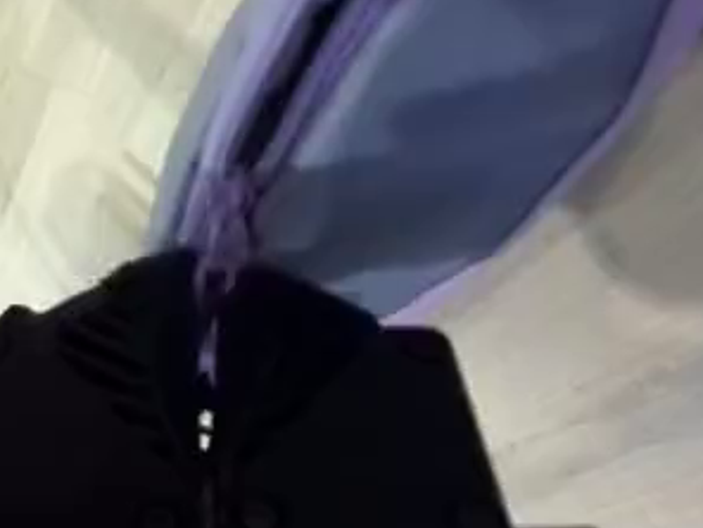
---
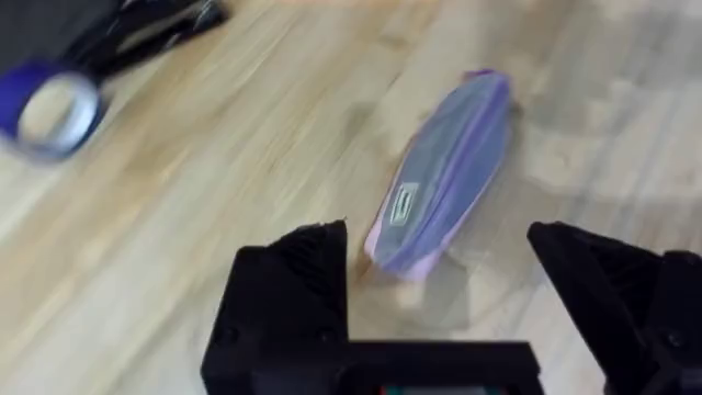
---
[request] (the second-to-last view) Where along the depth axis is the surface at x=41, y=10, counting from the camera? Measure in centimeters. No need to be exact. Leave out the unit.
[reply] 35
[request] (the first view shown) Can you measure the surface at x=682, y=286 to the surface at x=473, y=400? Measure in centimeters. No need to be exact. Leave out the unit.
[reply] 9
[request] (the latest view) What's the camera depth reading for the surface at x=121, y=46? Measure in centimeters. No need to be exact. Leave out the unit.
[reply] 43
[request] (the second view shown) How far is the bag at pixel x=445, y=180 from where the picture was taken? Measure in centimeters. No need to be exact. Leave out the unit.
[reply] 35
